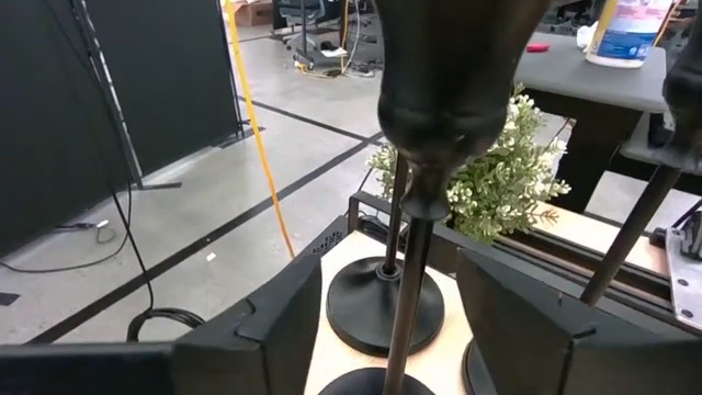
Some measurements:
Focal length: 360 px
horizontal and vertical fingertip correction for the round disc at (362, 300) - 0.01 meters left; 0.07 meters down
the round disc at (362, 300) camera distance - 0.20 meters
